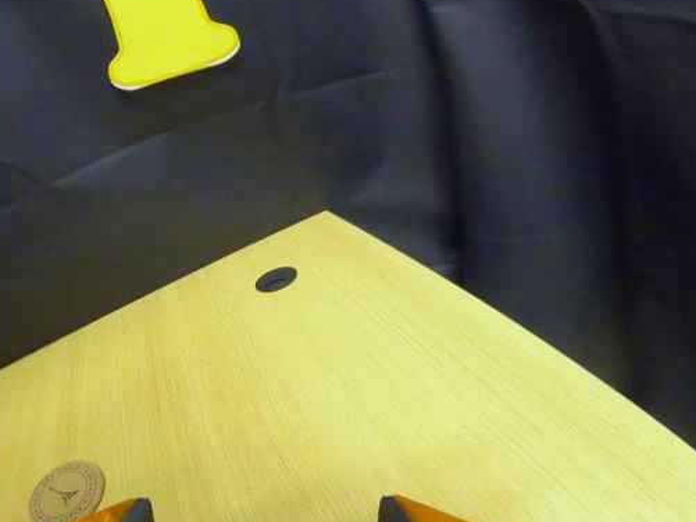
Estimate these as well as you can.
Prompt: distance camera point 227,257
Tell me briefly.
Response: Point 227,257 appears at a camera distance of 64.8 cm.

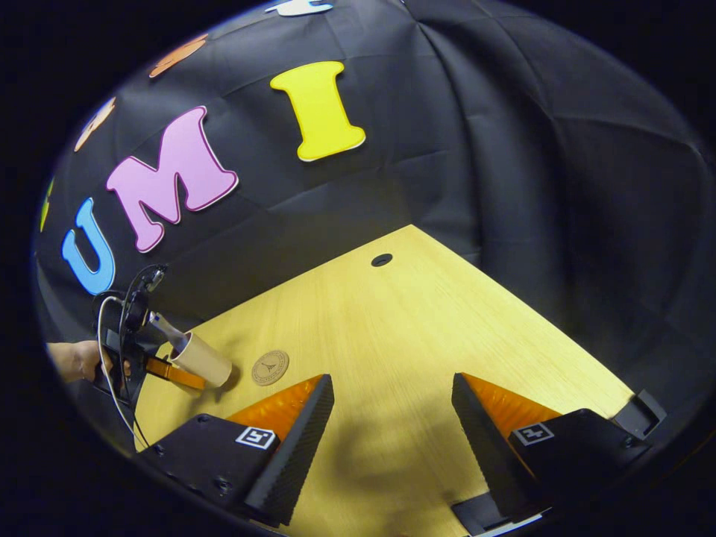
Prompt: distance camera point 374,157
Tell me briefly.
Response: Point 374,157 appears at a camera distance of 54.4 cm.

